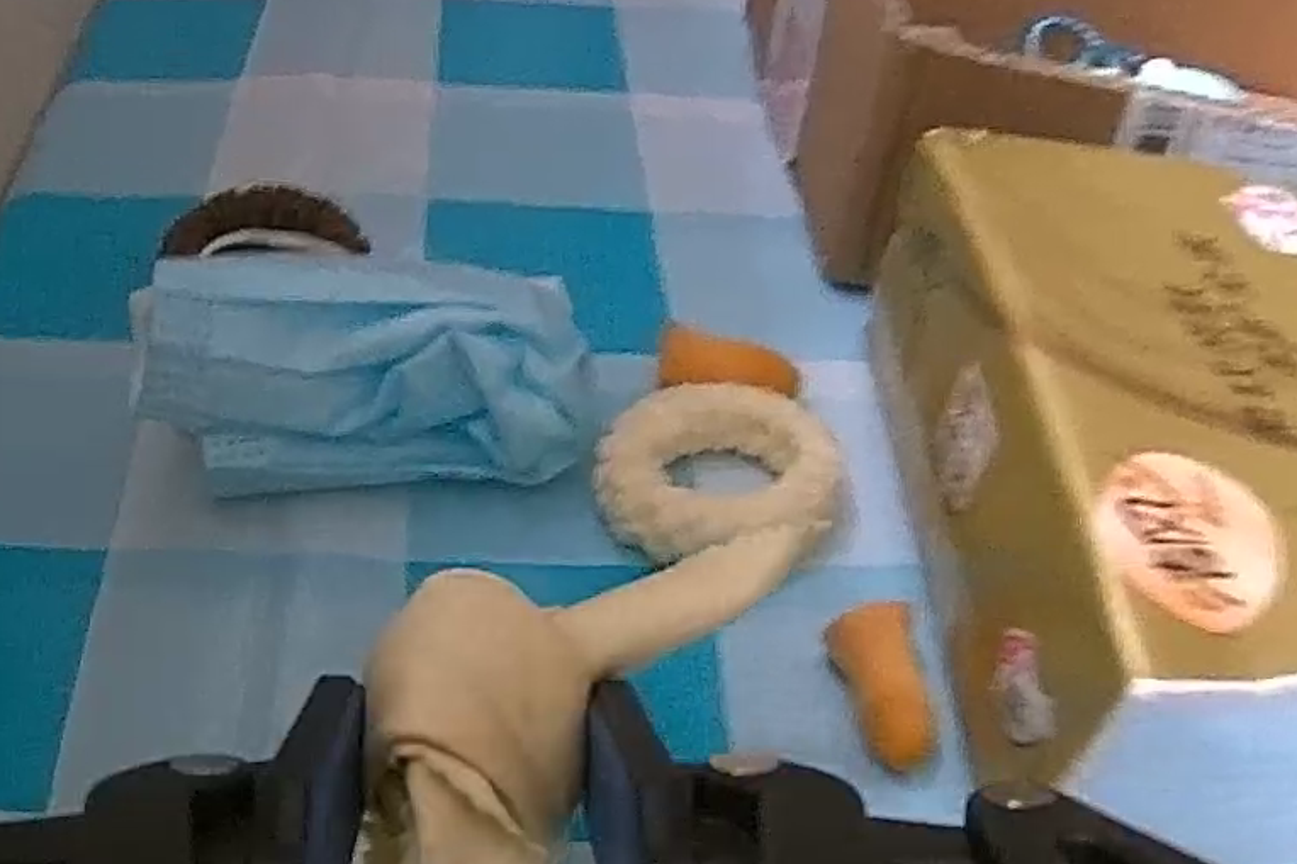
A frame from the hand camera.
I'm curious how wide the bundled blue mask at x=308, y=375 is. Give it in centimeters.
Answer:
4.2cm
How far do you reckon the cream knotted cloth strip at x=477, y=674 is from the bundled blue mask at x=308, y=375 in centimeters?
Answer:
9.5cm
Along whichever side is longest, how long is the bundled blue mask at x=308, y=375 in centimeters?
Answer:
8.3cm
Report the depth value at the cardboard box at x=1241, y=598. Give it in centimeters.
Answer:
15.0cm
